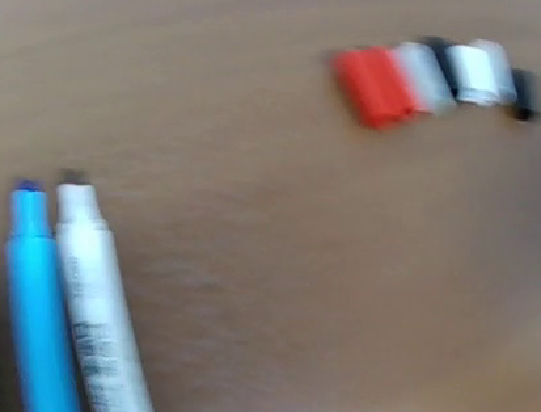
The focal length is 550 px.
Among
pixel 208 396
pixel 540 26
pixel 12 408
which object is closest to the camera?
pixel 12 408

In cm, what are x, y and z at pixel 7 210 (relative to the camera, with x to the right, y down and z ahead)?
(-10.2, -0.1, 19.4)

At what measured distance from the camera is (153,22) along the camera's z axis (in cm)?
24.8

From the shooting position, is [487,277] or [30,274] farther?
[487,277]

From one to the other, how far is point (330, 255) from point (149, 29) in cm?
13.4

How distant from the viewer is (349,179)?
247mm

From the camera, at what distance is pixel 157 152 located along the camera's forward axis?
0.223 metres

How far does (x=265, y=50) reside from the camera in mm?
261

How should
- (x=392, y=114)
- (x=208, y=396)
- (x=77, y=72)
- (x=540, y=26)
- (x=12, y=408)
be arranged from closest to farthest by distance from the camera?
(x=12, y=408) → (x=208, y=396) → (x=77, y=72) → (x=392, y=114) → (x=540, y=26)

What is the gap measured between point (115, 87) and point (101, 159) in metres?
0.035

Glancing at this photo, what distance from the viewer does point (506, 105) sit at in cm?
30.6

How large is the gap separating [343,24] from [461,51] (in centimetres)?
6.9

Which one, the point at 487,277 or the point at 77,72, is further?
the point at 487,277

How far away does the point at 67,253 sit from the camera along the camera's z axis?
18.5 centimetres

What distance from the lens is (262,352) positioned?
204 millimetres

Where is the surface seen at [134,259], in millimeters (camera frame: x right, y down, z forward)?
(-51, 19, 203)

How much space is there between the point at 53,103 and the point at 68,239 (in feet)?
0.218

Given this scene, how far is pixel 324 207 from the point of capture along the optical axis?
23.7 cm

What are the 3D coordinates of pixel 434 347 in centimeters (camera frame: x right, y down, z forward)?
(7.1, 6.1, 22.8)

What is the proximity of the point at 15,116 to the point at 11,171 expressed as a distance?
0.025 metres

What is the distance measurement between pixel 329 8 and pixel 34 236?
7.64 inches

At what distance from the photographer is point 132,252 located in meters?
0.204
